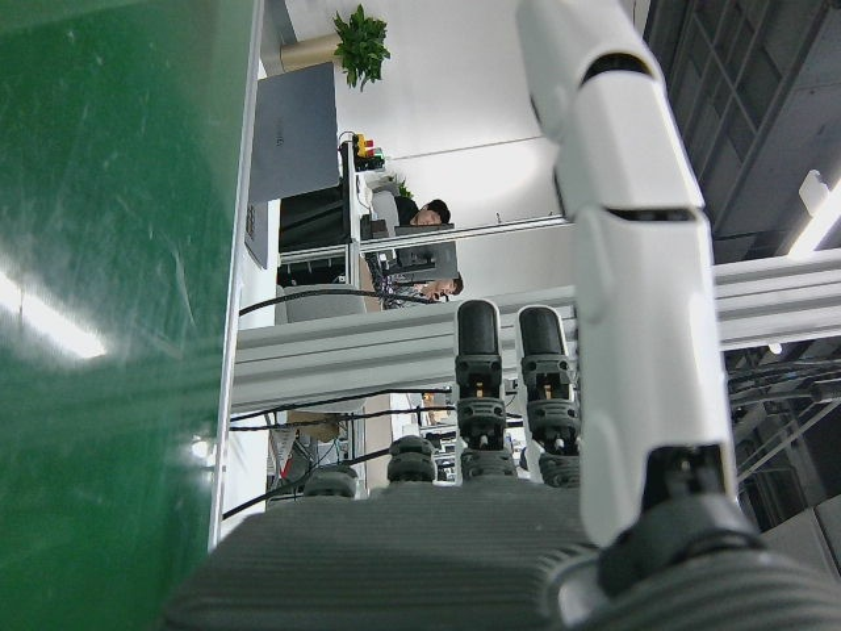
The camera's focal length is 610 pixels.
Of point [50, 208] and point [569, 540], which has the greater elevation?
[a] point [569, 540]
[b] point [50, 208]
[a]
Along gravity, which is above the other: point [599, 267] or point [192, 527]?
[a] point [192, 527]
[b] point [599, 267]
[b]
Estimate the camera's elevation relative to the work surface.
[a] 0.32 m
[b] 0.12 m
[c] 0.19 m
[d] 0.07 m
[b]
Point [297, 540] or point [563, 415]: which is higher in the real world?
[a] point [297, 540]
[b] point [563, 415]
[b]
